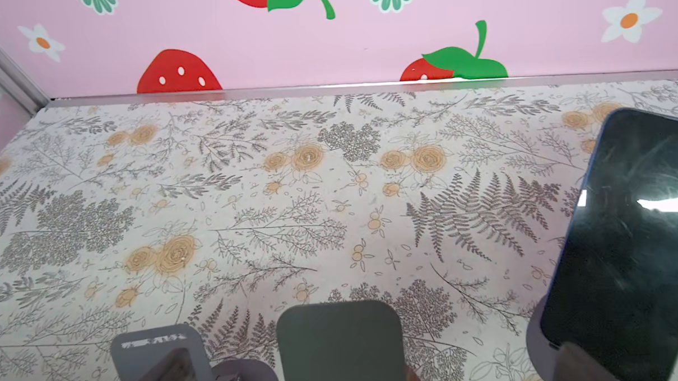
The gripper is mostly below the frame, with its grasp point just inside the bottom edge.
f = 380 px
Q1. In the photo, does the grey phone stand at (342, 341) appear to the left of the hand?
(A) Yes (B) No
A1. A

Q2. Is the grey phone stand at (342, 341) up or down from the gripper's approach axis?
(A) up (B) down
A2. B

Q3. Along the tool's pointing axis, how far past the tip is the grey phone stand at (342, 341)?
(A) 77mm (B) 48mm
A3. A

